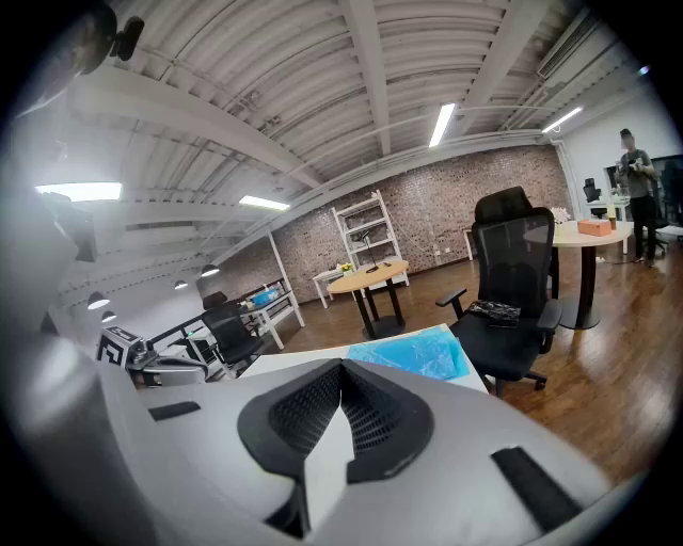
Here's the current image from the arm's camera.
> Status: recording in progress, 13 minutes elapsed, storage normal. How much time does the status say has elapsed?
13 minutes
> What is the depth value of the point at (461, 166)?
277 cm
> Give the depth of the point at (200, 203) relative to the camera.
233 cm
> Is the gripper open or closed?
The gripper looks closed, with its black fingertips together.
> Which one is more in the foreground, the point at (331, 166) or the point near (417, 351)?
the point near (417, 351)
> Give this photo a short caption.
Gripper's view of a brick-walled office
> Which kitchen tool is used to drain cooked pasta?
A colander
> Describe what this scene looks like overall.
A fisheye view shows an office-like room with a brick wall, a wooden floor and a white beamed ceiling with bright lights. There are black office chairs, several tables and a white shelf, and a person stands on the right. Part of a gripper with black fingers fills the bottom of the view.
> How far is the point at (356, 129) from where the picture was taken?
218 cm
